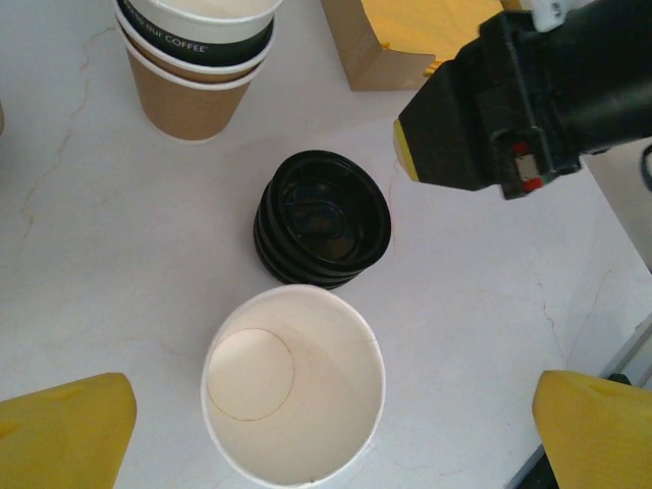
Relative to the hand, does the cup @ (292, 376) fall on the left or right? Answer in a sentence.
To reach the cup @ (292, 376), the hand has to go left.
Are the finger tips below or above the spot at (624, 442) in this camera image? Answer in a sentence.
In the camera image, the finger tips are above the spot at (624, 442).
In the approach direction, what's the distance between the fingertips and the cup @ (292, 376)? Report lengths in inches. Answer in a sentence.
For the fingertips to be even with the cup @ (292, 376), the arm must advance 5.8 inches.
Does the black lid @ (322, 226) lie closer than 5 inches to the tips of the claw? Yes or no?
no
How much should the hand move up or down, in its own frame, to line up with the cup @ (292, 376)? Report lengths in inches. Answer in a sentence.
The TCP, moving up or down in the end effector's frame to center on the cup @ (292, 376), needs to go 5.4 inches down.
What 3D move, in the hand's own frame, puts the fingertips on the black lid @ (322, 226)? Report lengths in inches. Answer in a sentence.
The hand-frame displacement from the fingertips to the black lid @ (322, 226) is 0.2 inches to the left, 1.8 inches down and 8.0 inches forward.
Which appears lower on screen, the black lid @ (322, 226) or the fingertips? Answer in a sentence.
In the picture, the fingertips appear lower than the black lid @ (322, 226).
